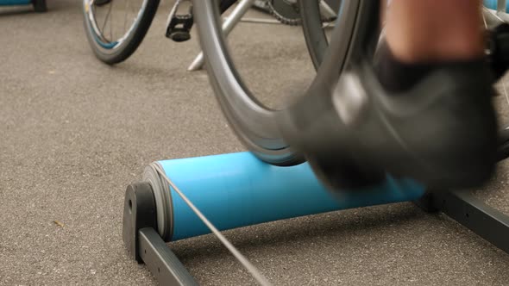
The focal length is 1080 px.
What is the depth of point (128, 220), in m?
1.58
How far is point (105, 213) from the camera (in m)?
1.73
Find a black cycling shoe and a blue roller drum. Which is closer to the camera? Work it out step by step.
Black cycling shoe: pixel (399, 129), depth ≈ 108.1 cm
Blue roller drum: pixel (252, 194), depth ≈ 156.7 cm
Comparison: 108.1 < 156.7
Closer: black cycling shoe
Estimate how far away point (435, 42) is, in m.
1.05
